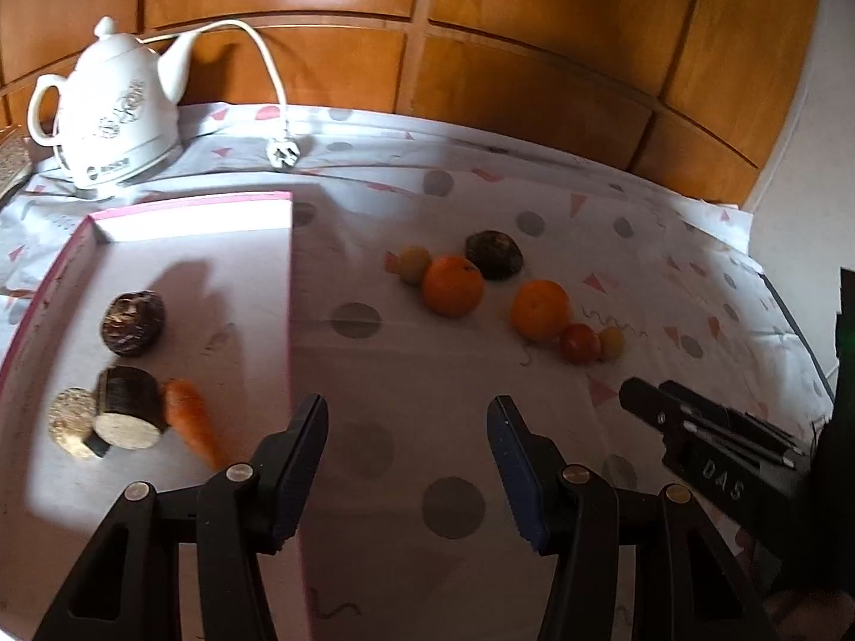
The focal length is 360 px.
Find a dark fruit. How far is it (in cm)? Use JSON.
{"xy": [493, 252], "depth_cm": 26.5}
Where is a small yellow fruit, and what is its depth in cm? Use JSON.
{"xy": [414, 260], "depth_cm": 24.2}
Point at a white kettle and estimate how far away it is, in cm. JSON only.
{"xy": [127, 104], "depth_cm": 23.8}
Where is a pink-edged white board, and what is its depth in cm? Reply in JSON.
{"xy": [216, 257], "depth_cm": 23.2}
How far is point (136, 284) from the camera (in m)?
0.203
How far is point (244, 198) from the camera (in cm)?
24.4
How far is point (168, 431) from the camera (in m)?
0.144
